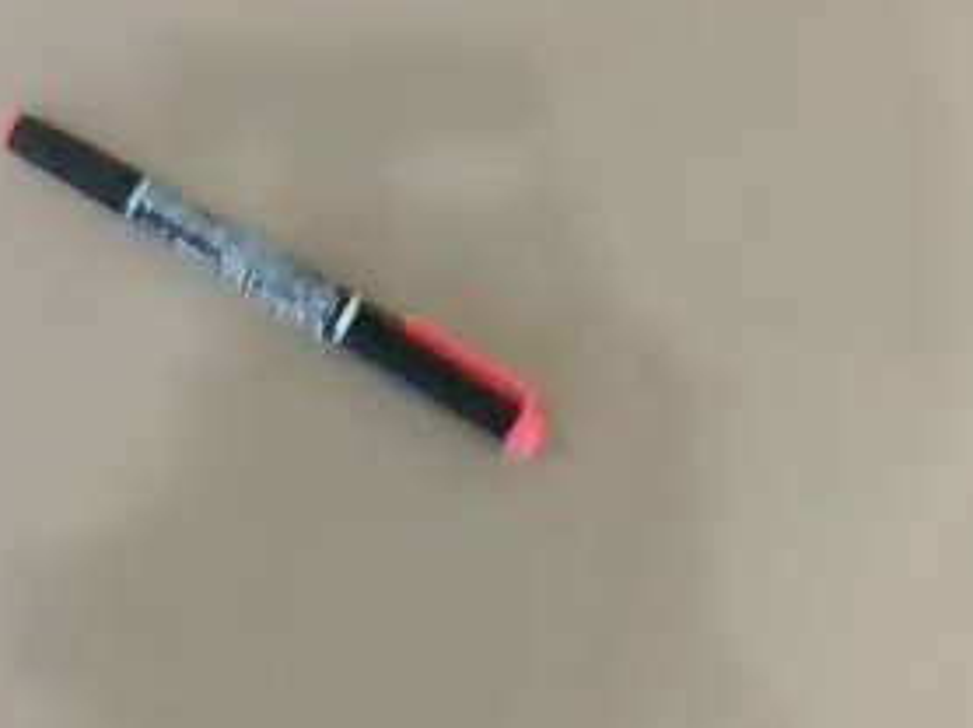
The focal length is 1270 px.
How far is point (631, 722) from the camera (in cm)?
29.5
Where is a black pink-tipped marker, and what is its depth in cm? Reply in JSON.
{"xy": [477, 390], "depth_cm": 27.1}
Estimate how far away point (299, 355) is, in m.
0.280
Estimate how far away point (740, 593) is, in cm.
28.6
